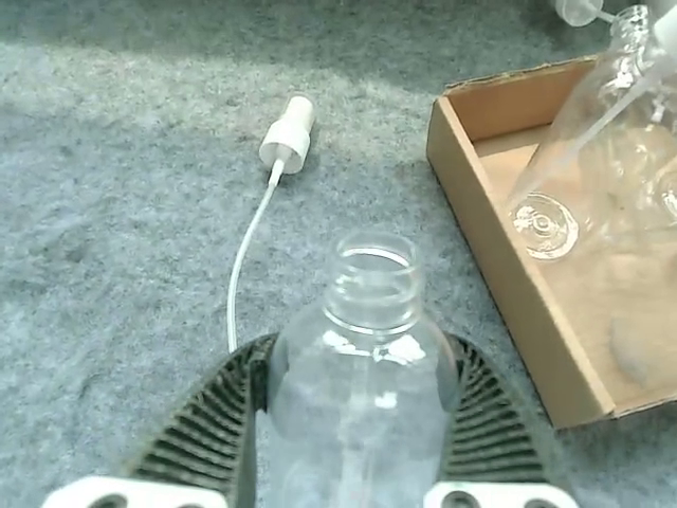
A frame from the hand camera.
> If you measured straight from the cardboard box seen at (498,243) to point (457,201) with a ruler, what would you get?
Around 3.9 centimetres
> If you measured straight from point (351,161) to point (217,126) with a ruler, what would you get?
Around 7.8 centimetres
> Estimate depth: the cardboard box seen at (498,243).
Around 20.3 centimetres
